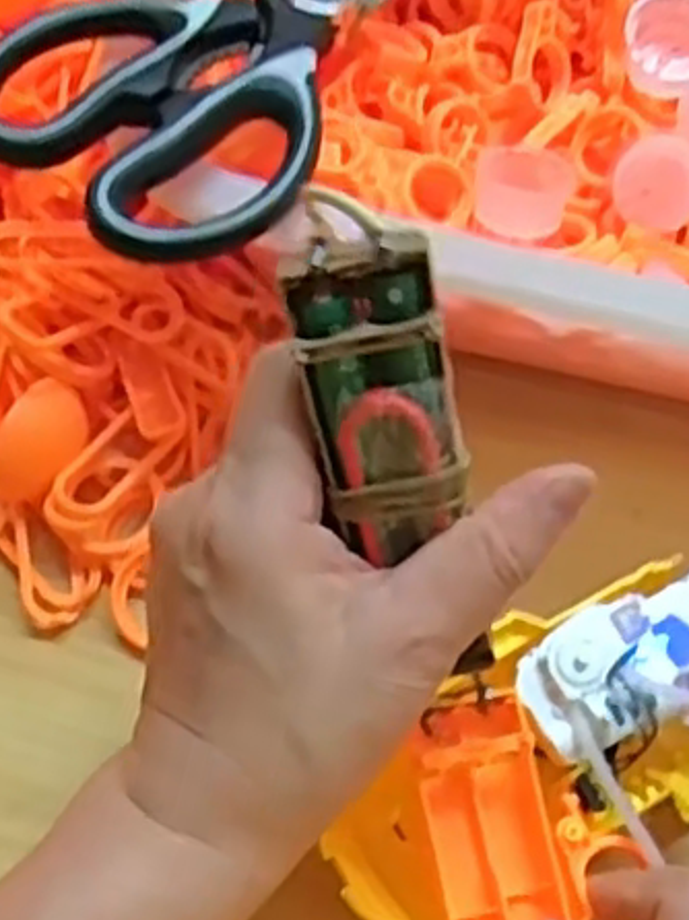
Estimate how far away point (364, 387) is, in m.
0.269
